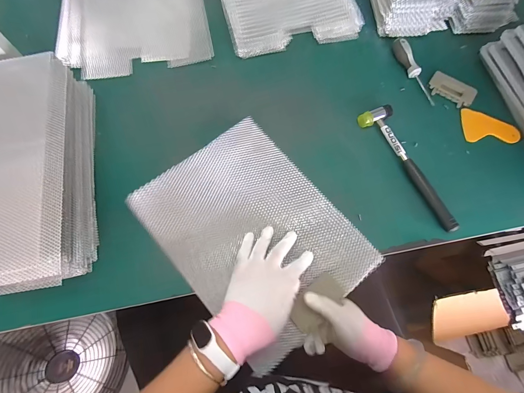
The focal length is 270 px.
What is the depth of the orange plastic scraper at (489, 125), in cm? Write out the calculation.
Edges: (462, 129), (519, 131)
Physical size ≈ 10.7 cm
Size in the image = √((519 - 462)² + (131 - 129)²) = 57 px
Depth = focal length × physical size / size in the image = 270 × 10.7 / 57 = 50.7 cm
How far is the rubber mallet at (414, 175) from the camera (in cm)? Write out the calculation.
Edges: (376, 108), (447, 231)
Physical size ≈ 24.8 cm
Size in the image = √((447 - 376)² + (231 - 108)²) = 142 px
Depth = focal length × physical size / size in the image = 270 × 24.8 / 142 = 47.2 cm
